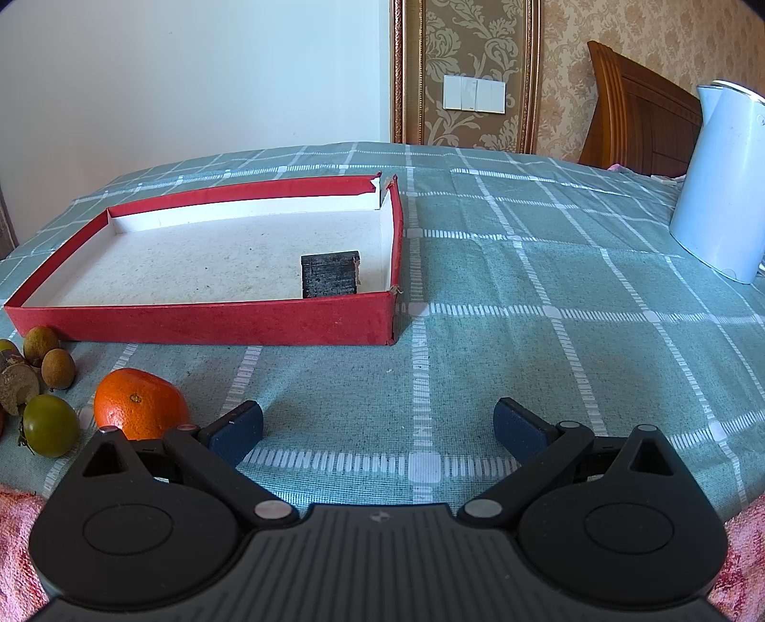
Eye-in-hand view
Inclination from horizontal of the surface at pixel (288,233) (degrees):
3
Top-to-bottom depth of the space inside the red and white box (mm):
31
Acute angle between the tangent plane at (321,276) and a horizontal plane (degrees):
39
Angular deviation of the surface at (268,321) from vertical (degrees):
6
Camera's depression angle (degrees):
38
